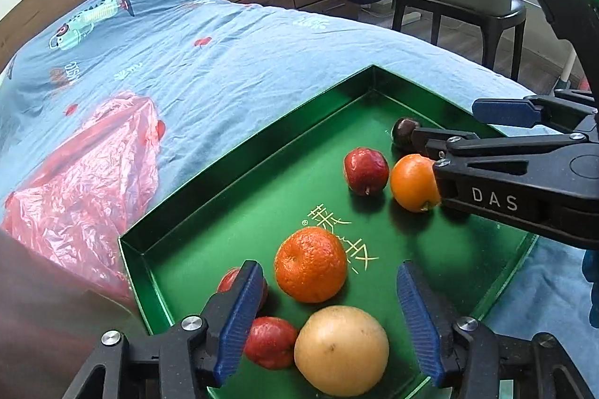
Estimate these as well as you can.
> Suppose the mandarin at pixel (x=309, y=265) stays put and the dark plum at pixel (x=402, y=131) gets nudged toward it. Seen from the camera, does the dark plum at pixel (x=402, y=131) slide right or left?
left
> Which way would a fan aimed from the dark plum at pixel (x=402, y=131) at the mandarin at pixel (x=309, y=265) push the air, left or right as seen by the camera?
left
